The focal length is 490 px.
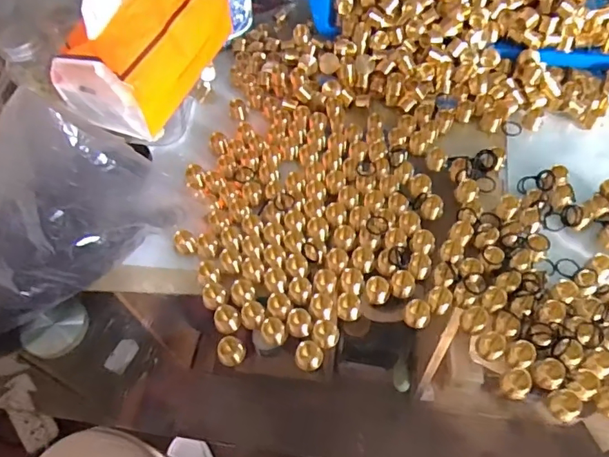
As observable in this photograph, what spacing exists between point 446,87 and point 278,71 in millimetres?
180

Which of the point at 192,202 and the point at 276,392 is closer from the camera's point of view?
the point at 192,202

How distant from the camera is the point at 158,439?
764 millimetres

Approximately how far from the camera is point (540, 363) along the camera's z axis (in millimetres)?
367

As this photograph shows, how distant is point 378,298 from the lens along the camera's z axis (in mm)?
405

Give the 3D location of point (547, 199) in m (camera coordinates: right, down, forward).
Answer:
(0.218, -0.026, 0.436)

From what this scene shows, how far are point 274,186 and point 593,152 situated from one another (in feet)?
1.03

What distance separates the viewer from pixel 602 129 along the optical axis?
0.48m

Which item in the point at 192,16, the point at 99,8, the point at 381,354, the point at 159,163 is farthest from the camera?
the point at 381,354

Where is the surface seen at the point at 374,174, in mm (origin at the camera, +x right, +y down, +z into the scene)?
(66, -52, 462)

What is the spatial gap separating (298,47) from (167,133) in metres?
0.18

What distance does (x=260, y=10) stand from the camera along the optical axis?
60.2 cm

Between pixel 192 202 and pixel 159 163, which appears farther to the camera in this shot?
pixel 159 163

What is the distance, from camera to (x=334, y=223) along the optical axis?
0.44 metres

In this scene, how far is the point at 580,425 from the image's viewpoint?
2.506 ft

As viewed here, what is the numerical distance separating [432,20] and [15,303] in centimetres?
47.6

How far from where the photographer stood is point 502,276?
0.40 meters

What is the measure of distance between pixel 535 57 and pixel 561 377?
0.33 m

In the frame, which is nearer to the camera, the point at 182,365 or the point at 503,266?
the point at 503,266

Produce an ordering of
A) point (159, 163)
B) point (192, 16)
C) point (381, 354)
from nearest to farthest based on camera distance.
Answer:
1. point (192, 16)
2. point (159, 163)
3. point (381, 354)

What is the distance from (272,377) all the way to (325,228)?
493mm

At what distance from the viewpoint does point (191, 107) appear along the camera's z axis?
20.70 inches

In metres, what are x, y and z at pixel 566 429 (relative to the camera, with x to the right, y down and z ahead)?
(0.407, 0.312, 0.764)
